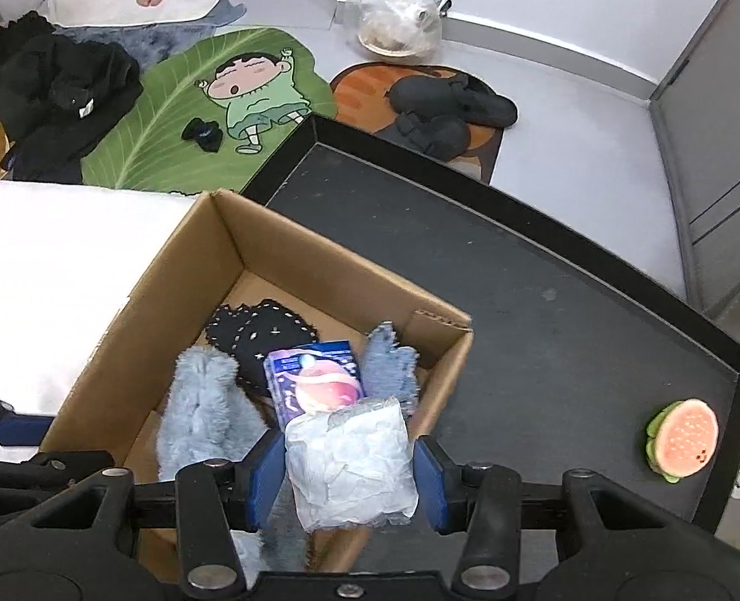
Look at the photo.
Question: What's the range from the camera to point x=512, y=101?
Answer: 0.978 m.

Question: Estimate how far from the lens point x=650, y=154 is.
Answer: 1.038 m.

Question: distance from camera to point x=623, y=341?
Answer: 0.309 m.

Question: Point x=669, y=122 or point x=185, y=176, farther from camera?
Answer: Point x=669, y=122.

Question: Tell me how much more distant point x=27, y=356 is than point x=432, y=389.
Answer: 0.070 m.

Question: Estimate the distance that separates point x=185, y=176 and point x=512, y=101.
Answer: 0.742 m.

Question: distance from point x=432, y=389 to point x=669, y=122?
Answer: 1.273 m.

